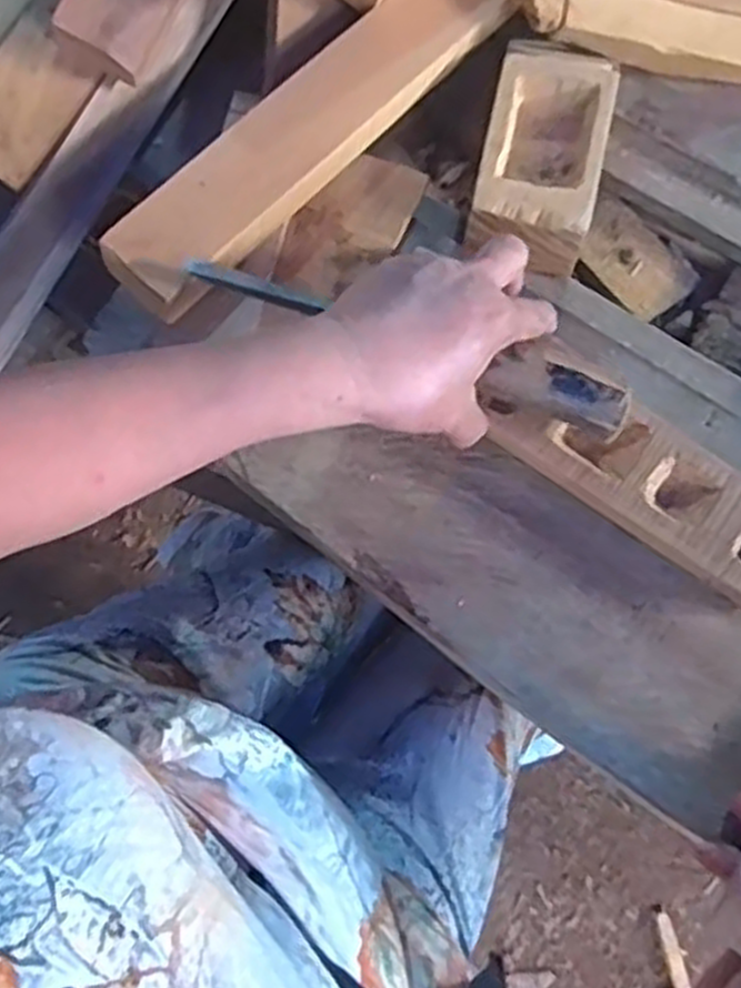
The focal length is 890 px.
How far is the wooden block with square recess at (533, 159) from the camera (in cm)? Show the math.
Opposite edges: (581, 54), (533, 272)
Physical size ≈ 12.7 cm
Size in pixels = sqrt((581 - 533)^2 + (272 - 54)^2) = 223 px
Distance from the camera = focal length * physical size / size in pixels = 890 * 12.7 / 223 = 50.7 cm
